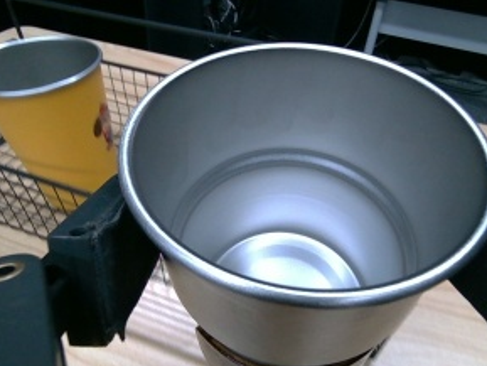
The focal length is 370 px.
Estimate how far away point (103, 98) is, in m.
0.261
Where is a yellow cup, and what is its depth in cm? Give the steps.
Pixel: (32, 78)
Opposite edges: (25, 41), (46, 177)
Size in pixels = √((46 - 25)² + (177 - 41)²) = 138 px
Actual size ≈ 10.0 cm
Distance = focal length × actual size / size in pixels = 370 × 10.0 / 138 = 26.8 cm
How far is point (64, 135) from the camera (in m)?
0.241
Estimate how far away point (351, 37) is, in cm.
193.9
